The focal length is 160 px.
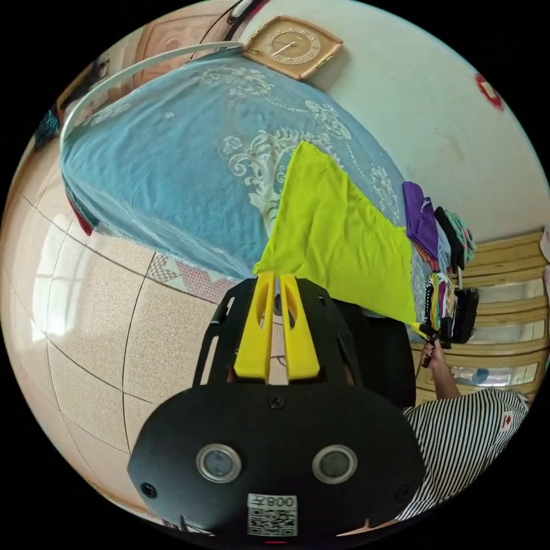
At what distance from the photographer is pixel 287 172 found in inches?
12.17
